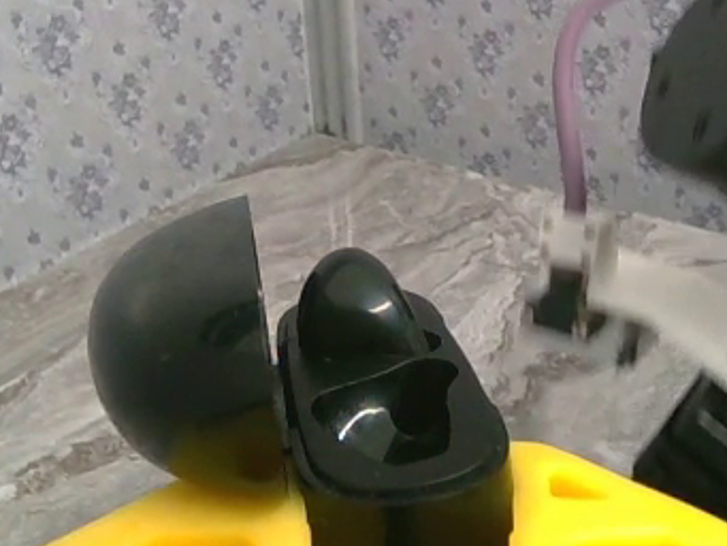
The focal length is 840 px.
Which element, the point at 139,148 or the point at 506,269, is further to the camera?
the point at 139,148

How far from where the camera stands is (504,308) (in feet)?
1.962

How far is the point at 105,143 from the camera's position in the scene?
2.388 ft

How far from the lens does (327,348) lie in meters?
0.090

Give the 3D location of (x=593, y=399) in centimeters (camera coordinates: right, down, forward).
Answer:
(14.0, 7.6, 51.2)

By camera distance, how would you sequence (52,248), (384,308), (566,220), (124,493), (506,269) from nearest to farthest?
(384,308) < (566,220) < (124,493) < (506,269) < (52,248)

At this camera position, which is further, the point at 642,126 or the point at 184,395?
the point at 642,126

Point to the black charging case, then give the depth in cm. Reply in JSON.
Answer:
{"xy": [397, 470], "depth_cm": 7.4}

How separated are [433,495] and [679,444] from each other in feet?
0.616

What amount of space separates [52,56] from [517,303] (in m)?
0.413

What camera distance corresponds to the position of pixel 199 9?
768mm

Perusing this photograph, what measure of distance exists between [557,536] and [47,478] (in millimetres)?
465

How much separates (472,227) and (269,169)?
23.2 centimetres

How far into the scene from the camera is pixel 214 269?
76mm

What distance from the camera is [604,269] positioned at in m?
0.266

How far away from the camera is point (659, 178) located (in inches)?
29.57

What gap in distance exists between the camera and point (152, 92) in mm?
753

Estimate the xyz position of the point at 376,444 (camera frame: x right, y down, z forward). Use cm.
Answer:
(0.1, 1.7, 8.4)
